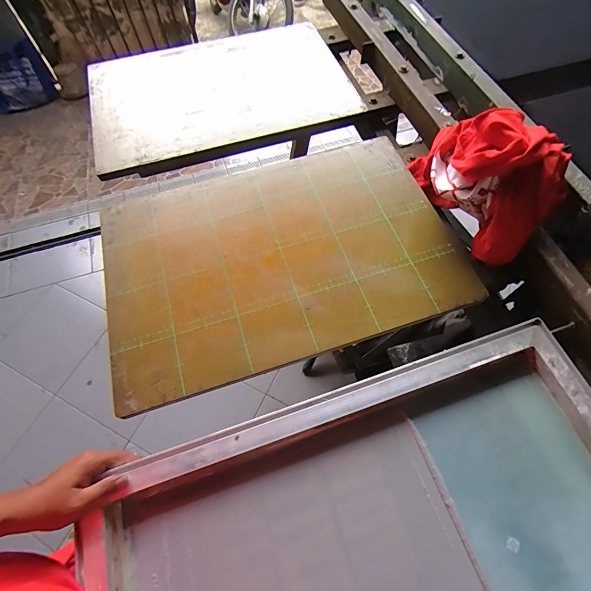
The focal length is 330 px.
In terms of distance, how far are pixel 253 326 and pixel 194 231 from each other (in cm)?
22.0

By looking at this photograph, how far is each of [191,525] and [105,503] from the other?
0.346 ft

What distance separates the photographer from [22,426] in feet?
4.426

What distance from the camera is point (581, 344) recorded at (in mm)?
488

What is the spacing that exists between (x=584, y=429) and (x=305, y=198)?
1.760ft

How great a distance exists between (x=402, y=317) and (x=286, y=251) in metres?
0.222

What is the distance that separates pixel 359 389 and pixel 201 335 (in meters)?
0.248

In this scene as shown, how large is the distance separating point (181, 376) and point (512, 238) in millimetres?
534

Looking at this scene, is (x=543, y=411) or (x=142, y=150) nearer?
(x=543, y=411)

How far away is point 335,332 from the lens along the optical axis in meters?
0.513

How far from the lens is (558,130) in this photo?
69.1 centimetres

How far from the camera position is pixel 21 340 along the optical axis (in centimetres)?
144.0

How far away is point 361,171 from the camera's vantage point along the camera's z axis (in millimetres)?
653

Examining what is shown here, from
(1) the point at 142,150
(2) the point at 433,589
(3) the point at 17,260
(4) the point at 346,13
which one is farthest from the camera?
(3) the point at 17,260

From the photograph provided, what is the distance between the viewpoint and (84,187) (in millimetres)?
1736

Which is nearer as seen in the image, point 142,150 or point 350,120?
point 142,150

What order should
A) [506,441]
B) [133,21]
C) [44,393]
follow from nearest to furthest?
[506,441], [44,393], [133,21]

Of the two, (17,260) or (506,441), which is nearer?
(506,441)

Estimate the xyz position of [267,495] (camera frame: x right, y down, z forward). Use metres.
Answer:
(-0.035, 0.250, 0.412)

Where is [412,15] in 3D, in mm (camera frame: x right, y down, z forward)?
(289, -691, 815)

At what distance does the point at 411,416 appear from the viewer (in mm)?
468

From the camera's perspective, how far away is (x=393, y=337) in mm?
1062

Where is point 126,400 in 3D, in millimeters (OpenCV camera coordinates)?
(-238, 149, 467)
